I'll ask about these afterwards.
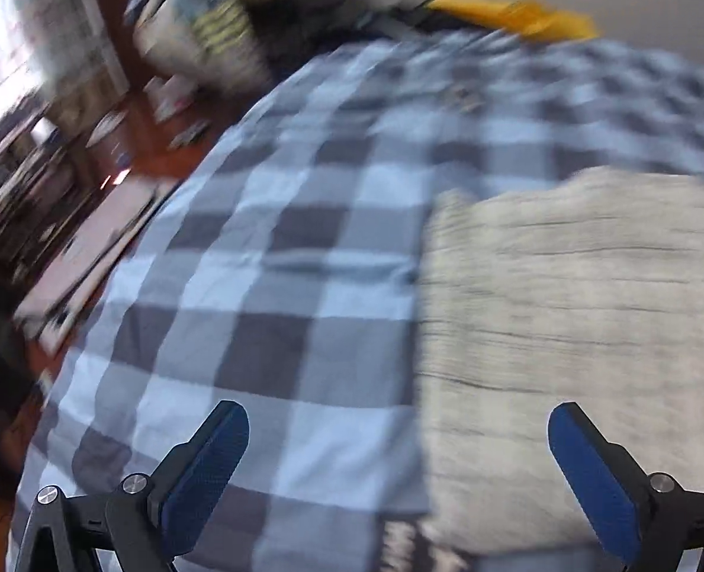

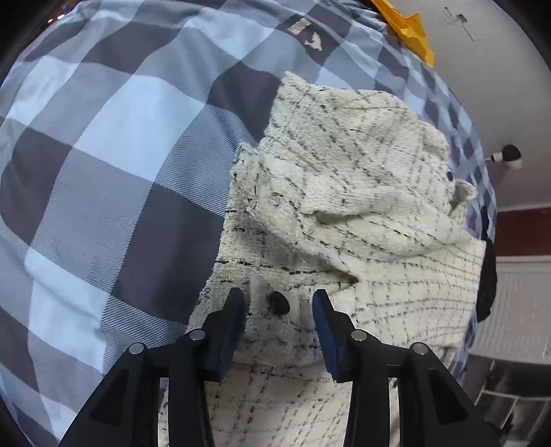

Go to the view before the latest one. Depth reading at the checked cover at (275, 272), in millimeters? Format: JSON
{"answer_mm": 356}
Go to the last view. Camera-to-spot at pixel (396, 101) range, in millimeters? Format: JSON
{"answer_mm": 166}
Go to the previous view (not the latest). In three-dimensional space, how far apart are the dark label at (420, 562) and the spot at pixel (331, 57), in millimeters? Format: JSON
{"answer_mm": 905}
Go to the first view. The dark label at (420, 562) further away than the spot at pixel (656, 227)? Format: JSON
{"answer": false}
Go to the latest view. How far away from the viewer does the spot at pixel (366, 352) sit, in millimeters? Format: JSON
{"answer_mm": 65}
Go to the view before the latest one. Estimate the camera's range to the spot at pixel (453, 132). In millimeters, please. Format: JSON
{"answer_mm": 449}
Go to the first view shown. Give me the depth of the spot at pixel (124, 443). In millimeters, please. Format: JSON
{"answer_mm": 272}
